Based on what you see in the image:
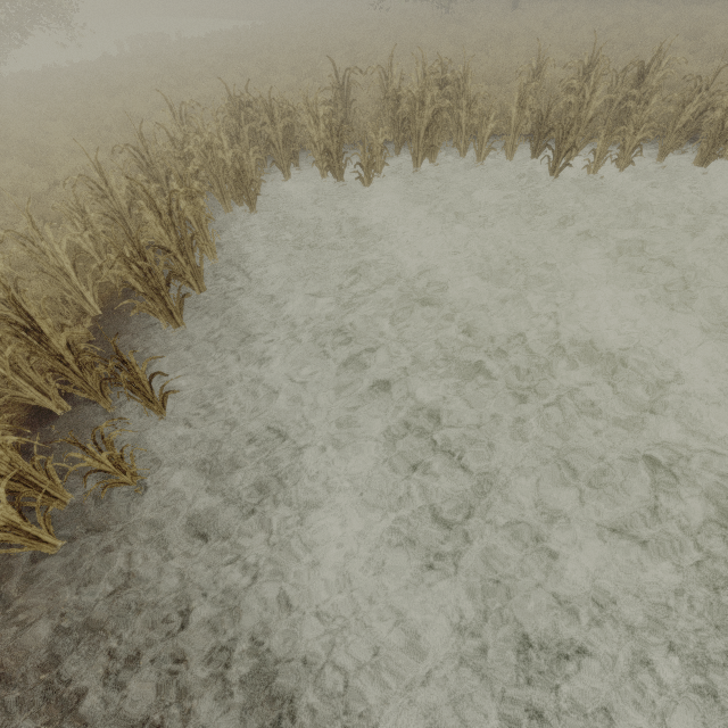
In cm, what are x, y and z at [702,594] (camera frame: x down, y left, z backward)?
(209, -307, -330)

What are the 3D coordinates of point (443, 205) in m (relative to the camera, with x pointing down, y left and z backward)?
(-3.57, -1.78, -8.18)

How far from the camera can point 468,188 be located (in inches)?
337

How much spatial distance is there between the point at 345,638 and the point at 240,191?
8.71m

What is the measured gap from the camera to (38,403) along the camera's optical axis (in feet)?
15.5

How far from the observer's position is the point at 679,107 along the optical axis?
302 inches

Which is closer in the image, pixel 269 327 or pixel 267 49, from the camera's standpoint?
pixel 269 327

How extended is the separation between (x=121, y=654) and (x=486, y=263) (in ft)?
23.6

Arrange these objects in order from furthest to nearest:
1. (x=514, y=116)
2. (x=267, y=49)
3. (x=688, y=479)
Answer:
(x=267, y=49) > (x=514, y=116) > (x=688, y=479)

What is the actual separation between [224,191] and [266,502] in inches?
279

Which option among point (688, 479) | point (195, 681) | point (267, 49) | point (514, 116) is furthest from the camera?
point (267, 49)

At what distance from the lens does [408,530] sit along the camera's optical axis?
3.78 meters

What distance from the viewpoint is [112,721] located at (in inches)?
115

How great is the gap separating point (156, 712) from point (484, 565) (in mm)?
3028

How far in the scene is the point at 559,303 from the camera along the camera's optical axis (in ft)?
19.5

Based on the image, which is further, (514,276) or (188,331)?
(514,276)

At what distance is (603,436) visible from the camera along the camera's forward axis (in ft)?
14.4

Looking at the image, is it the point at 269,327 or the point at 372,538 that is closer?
the point at 372,538

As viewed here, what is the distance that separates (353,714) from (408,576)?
1.09 m

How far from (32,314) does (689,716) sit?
857 centimetres

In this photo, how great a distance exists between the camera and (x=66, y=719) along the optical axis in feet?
9.67

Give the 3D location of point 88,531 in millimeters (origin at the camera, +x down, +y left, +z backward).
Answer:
(1803, 2965, -3912)

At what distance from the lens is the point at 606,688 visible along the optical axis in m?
2.91
